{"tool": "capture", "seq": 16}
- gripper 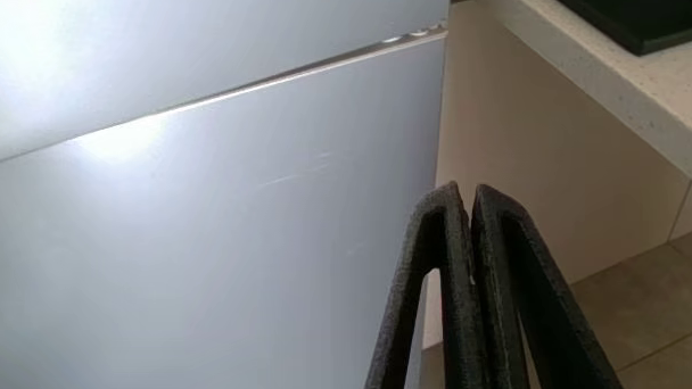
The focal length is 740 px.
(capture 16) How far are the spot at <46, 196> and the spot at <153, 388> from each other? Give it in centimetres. 32.5
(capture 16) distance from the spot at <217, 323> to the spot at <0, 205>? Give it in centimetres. 30.1
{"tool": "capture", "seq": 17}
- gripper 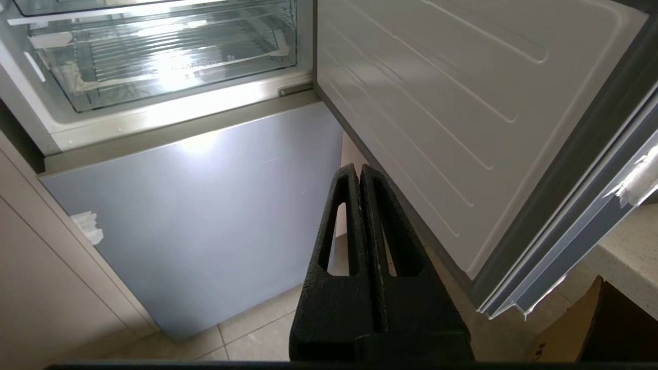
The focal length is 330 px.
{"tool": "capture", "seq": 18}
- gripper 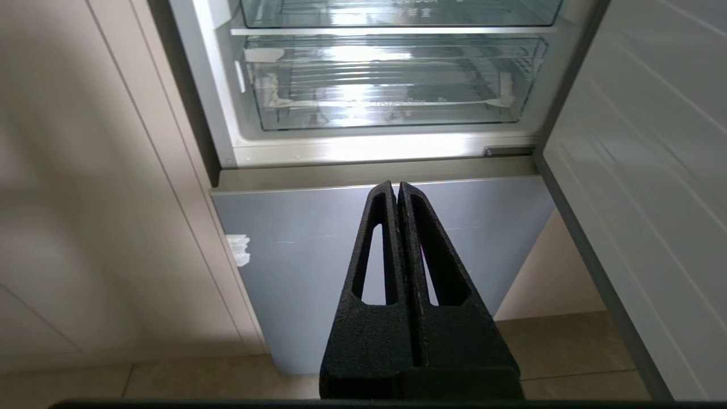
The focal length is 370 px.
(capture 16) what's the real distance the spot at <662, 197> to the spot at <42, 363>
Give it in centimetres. 107.8
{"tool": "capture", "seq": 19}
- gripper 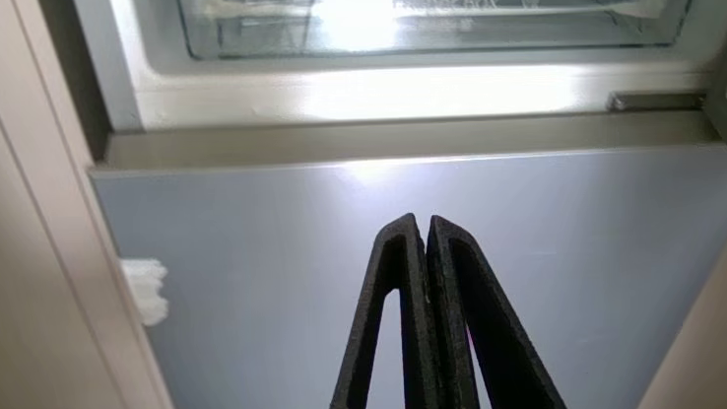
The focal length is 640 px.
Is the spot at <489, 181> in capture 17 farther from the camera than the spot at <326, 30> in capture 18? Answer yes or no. No.
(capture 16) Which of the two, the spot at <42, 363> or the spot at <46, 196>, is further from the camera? spot at <42, 363>
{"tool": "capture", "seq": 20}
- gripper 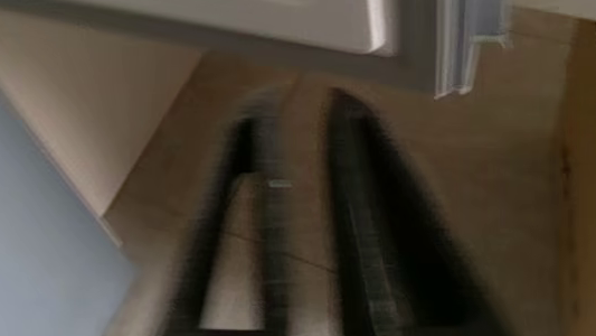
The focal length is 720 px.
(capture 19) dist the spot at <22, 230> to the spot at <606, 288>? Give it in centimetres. 62.7
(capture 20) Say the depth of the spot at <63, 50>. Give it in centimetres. 101.3
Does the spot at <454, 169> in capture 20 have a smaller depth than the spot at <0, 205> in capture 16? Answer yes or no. No.
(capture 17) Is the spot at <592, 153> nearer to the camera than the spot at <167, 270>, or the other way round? spot at <592, 153>
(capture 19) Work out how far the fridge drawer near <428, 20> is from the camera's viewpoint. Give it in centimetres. 57.2
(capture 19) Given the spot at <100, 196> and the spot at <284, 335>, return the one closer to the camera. spot at <100, 196>
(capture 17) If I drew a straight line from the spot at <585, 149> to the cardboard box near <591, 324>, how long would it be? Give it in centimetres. 82.3
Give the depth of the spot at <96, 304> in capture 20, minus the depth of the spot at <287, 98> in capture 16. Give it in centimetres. 40.9
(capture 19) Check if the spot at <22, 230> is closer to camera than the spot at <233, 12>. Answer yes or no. No.
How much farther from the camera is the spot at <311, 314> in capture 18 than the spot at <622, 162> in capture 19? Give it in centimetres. 29.4
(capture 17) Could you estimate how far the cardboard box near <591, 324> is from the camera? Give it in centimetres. 81.8
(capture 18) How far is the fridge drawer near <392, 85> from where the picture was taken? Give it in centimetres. 58.2
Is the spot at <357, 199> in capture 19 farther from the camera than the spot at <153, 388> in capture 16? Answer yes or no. No.
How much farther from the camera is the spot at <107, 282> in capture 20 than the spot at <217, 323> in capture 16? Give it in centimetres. 26.7
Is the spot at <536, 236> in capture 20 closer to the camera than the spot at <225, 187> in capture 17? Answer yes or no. No.
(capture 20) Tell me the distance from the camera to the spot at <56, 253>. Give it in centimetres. 100.5
